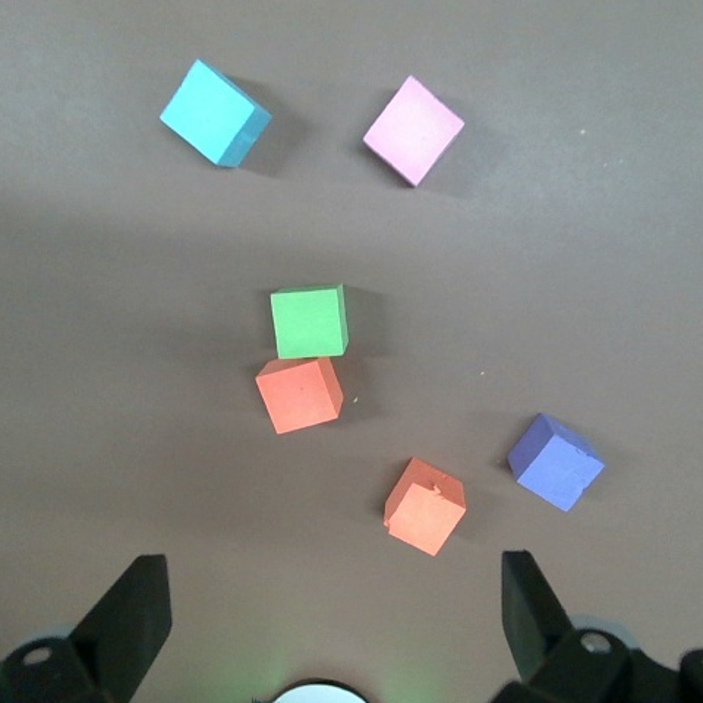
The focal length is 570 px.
### If only the left half of the picture were kept, would the light blue block near 210,110 be cropped out?
no

### Looking from the bottom of the picture upward, is the green block near 309,322 seen earlier than the pink block near 415,128?
yes

### If paper is unrolled rightward across the image from beyond both, which of the pink block near 415,128 or the green block near 309,322 vanishes under it second?
the pink block

### Viewing this photo on a small screen that starts at the top and scrolls down, which of the orange block near 423,511 or the pink block near 415,128 comes into view last?
the orange block

### Working up from the photo's lower edge, would the light blue block near 210,110 be met later than the green block near 309,322?
yes

### To reach the pink block near 415,128 starting at the light blue block near 210,110, which would be the wrong way to move in the image, left or right?
left

